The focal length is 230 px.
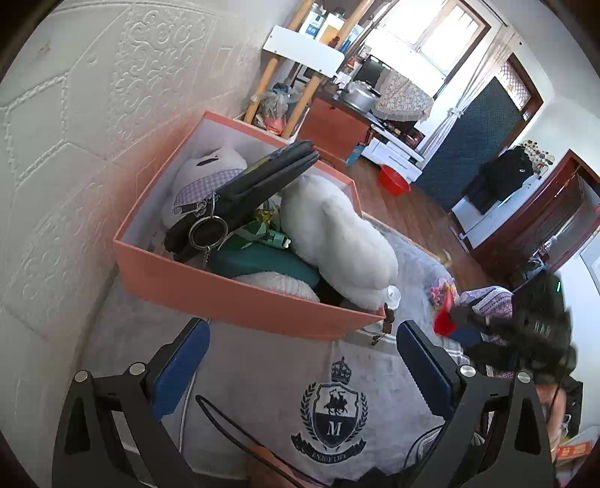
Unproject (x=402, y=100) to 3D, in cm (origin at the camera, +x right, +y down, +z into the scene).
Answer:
(97.7, -146.1, 167.9)

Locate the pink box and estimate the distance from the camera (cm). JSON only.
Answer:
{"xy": [233, 297], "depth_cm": 22.0}

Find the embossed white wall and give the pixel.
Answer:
(75, 150)

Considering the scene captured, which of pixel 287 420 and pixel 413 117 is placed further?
pixel 413 117

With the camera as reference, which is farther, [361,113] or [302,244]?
[361,113]

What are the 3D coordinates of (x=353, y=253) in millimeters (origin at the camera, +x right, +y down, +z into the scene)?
(54, 0, 229)

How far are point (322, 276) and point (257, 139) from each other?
0.880 ft

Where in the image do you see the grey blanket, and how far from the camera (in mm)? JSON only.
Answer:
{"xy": [263, 375], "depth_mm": 279}

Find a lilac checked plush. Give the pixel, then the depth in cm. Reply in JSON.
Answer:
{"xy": [212, 179], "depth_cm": 28.5}

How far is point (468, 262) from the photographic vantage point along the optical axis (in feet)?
6.743

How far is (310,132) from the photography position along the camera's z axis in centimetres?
134.8

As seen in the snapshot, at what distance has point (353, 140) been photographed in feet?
4.461

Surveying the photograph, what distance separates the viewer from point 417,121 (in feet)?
6.019

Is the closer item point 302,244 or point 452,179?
point 302,244

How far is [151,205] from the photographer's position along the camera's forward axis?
0.231 meters

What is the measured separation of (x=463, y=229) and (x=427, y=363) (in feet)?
10.209

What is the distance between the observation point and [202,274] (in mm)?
185

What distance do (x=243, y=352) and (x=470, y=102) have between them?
9.488 ft

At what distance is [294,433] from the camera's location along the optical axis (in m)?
0.247

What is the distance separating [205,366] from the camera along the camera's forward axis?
0.809 ft

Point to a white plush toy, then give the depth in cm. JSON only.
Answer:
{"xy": [338, 233], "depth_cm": 23.4}

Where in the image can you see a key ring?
(209,232)

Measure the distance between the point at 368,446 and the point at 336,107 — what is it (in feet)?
4.969
